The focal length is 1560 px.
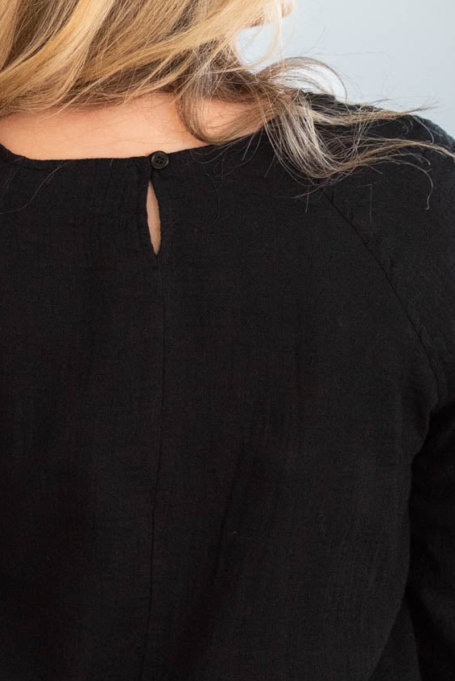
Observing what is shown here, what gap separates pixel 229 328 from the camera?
74 cm

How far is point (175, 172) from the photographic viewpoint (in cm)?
76

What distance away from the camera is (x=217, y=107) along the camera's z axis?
0.80 meters

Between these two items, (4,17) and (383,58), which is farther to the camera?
(383,58)

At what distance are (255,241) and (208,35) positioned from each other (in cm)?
11

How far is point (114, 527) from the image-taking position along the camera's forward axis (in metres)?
0.75

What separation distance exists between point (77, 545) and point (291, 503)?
11 cm

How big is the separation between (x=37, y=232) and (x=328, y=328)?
148 mm

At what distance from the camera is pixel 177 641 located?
775 millimetres

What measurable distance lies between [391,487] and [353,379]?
0.07 metres

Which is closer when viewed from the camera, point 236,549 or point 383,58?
point 236,549

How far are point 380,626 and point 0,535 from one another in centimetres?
20

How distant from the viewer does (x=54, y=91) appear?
2.58 feet

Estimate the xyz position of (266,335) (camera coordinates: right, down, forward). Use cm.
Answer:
(2, 0, 74)

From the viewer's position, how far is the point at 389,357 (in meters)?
0.75

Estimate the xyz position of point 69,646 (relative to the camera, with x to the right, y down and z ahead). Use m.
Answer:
(-0.08, 0.15, 0.77)

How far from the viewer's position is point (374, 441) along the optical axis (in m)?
0.76

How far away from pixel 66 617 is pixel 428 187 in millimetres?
277

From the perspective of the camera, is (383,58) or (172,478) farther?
(383,58)

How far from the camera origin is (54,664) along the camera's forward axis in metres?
0.79

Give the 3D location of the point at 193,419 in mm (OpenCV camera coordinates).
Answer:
(-16, 38, 742)
